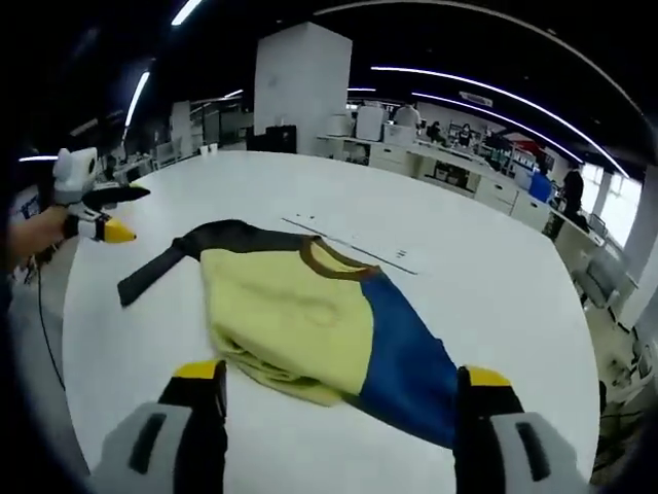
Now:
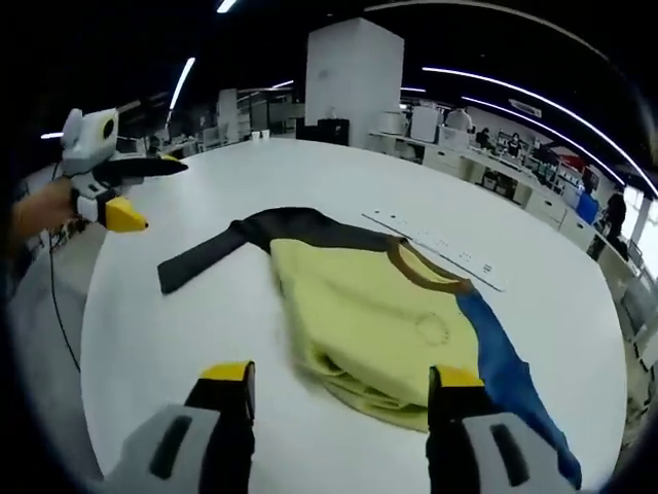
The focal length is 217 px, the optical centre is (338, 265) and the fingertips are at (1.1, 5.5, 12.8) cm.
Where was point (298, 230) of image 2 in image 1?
[226, 240]
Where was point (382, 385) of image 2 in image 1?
[276, 361]
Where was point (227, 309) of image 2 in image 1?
[169, 313]
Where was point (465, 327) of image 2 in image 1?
[362, 308]
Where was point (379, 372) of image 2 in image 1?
[276, 351]
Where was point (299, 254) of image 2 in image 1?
[223, 261]
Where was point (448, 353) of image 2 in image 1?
[343, 332]
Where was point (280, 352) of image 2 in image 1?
[205, 343]
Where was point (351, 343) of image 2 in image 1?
[256, 330]
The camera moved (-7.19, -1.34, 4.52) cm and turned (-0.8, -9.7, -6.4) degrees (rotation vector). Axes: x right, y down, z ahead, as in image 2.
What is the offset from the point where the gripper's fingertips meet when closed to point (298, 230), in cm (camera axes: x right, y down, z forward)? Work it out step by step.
In image 1: (226, 240)
Lens distortion: too large to triangulate
Depth ≈ 33.0 cm
Right of the camera ≈ -6.2 cm
Down from the camera ≈ -5.5 cm
From the fingertips = (right, down, depth) − fingertips = (-6.2, -5.5, 33.0) − (1.1, 5.5, 12.8) = (-7.3, -11.0, 20.2) cm
Would closing now pinch that exact spot? no
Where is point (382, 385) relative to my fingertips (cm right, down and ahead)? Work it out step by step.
In image 1: (276, 361)
Lens distortion: too large to triangulate
Depth ≈ 14.6 cm
Right of the camera ≈ 3.4 cm
Down from the camera ≈ 9.2 cm
From the fingertips = (right, down, depth) − fingertips = (3.4, 9.2, 14.6) − (1.1, 5.5, 12.8) = (2.3, 3.7, 1.8) cm
Would closing now pinch that exact spot? no
